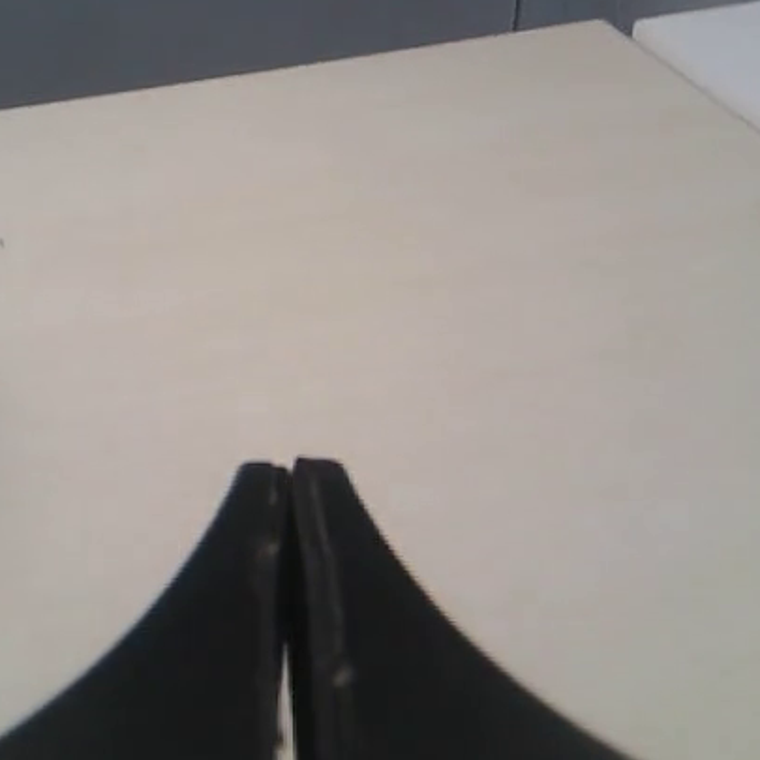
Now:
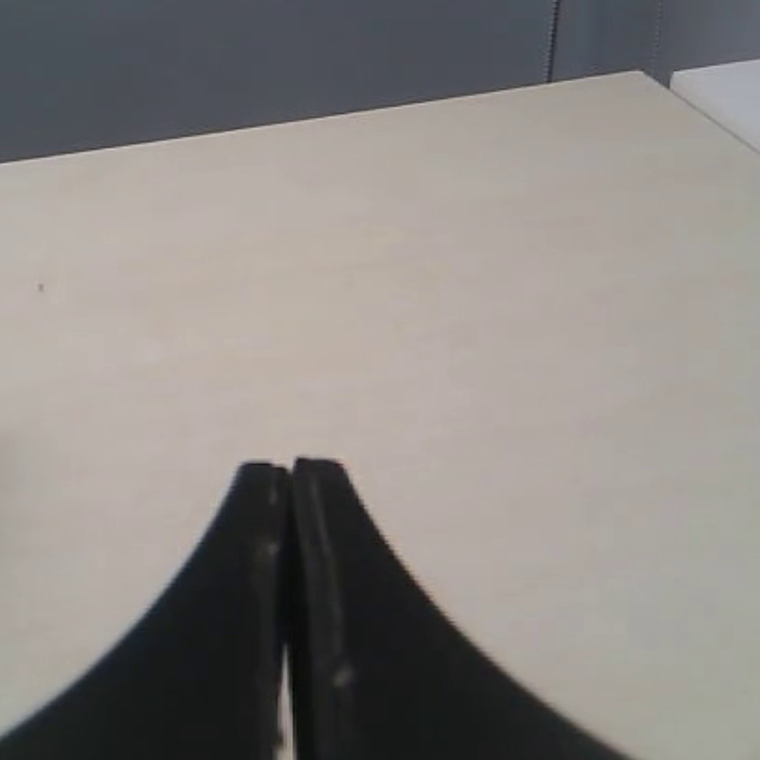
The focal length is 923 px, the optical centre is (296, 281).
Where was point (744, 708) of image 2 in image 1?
[685, 642]
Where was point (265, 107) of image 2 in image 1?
[231, 58]
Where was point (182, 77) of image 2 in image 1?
[146, 27]
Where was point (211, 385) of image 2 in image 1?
[174, 339]
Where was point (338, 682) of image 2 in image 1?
on the gripper
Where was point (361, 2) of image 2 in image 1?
out of view
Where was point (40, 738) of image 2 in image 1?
on the gripper
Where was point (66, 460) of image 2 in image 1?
[29, 415]
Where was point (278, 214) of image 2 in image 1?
[242, 167]
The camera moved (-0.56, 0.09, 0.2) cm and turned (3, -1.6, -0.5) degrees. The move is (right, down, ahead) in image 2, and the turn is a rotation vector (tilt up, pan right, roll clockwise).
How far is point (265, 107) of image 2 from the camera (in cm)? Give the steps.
In image 1: (231, 58)
Lens distortion: small
Corrected for the turn = (231, 58) rotated by (-3, 1.6, 0.5) degrees = (259, 108)
Disparity in x = 259 − 265 = -6 px, too small to triangulate
Depth by eye ≈ 95.2 cm
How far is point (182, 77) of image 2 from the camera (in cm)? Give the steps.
In image 1: (146, 27)
Lens distortion: small
Corrected for the turn = (146, 27) rotated by (-3, 1.6, 0.5) degrees = (176, 78)
Disparity in x = 176 − 182 = -6 px, too small to triangulate
Depth by eye ≈ 92.0 cm
